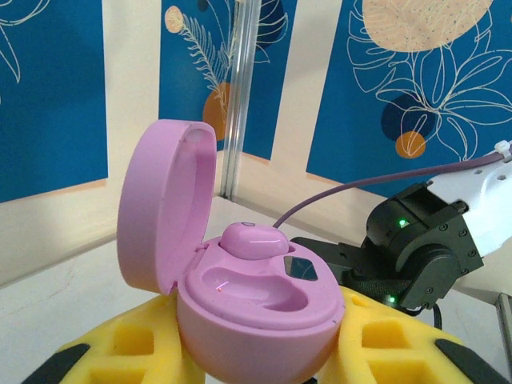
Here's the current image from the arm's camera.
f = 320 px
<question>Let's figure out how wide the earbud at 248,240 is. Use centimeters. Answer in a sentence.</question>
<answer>The width of the earbud at 248,240 is 1.1 cm.</answer>
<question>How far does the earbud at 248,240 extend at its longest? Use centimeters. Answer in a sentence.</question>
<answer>The longest side of the earbud at 248,240 is approximately 2.1 cm.</answer>
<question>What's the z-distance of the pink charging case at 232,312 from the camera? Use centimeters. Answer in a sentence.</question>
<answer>Along the camera's viewing axis, the pink charging case at 232,312 is 6.6 cm out.</answer>
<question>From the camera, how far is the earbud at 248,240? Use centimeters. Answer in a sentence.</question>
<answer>Measured from the camera, the earbud at 248,240 is 9.3 cm away.</answer>
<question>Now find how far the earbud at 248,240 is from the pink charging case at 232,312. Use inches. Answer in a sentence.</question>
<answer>The 3D distance between the pink charging case at 232,312 and the earbud at 248,240 comes to 1.1 in.</answer>
